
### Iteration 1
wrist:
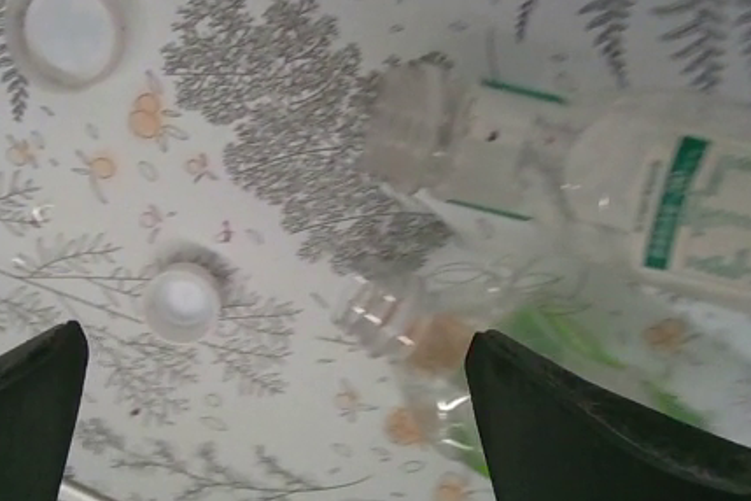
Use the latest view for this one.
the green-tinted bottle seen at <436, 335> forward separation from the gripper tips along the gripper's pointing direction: 7.2 centimetres
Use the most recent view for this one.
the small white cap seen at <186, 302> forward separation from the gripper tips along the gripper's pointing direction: 7.8 centimetres

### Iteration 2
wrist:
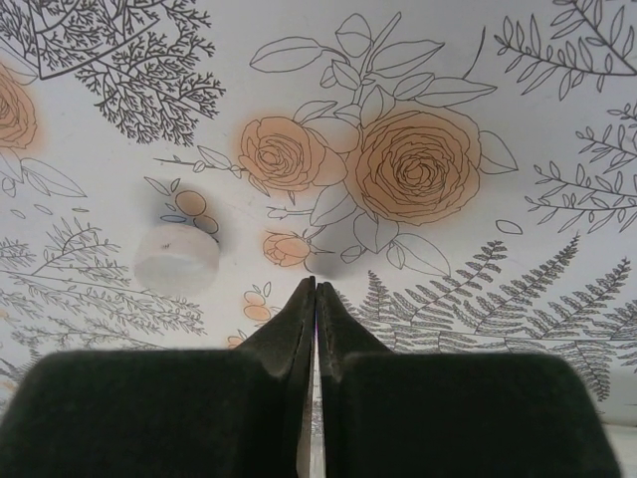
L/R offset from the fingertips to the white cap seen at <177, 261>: left by 5.1 centimetres

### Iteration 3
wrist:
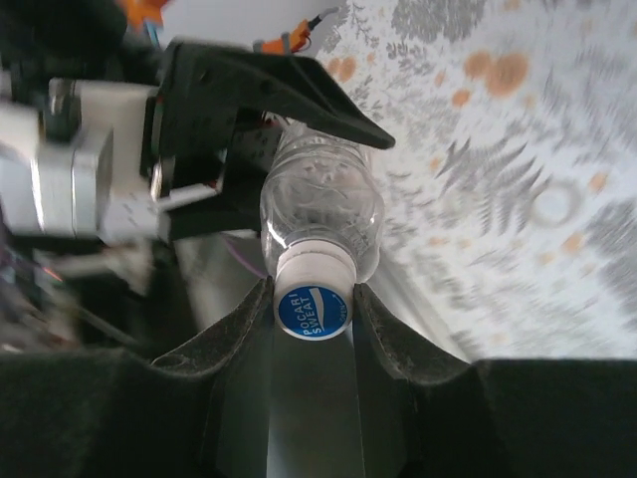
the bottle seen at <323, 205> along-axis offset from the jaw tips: 4.5 centimetres

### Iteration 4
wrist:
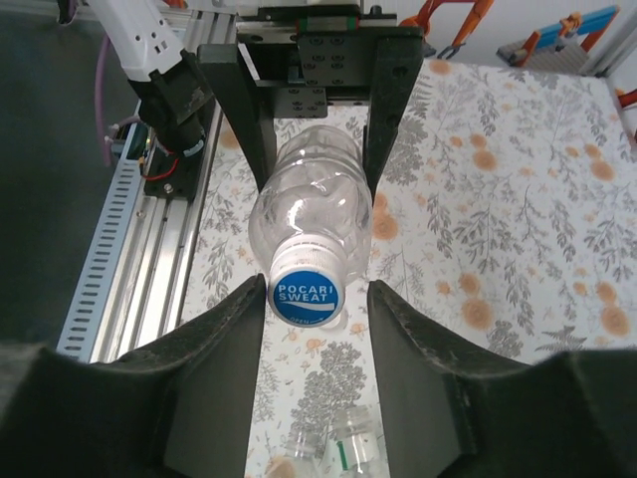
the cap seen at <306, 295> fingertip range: 0.9 centimetres

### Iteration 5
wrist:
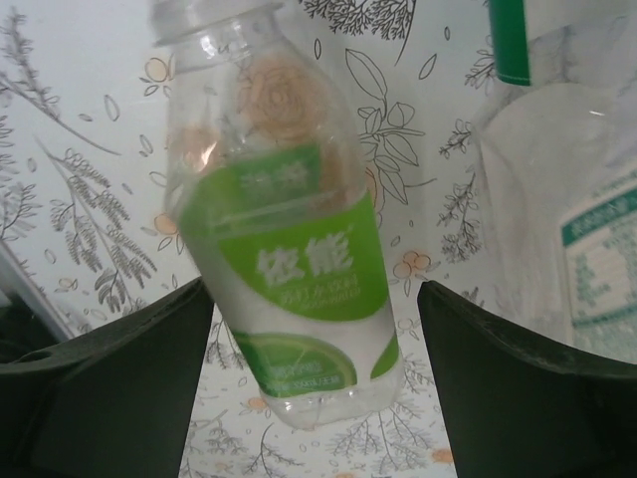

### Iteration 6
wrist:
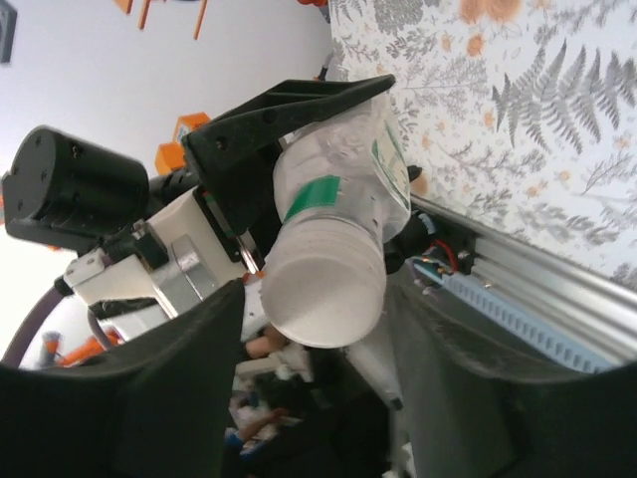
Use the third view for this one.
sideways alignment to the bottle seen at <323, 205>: right by 0.3 centimetres
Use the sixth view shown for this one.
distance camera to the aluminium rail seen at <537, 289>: 45.6 centimetres
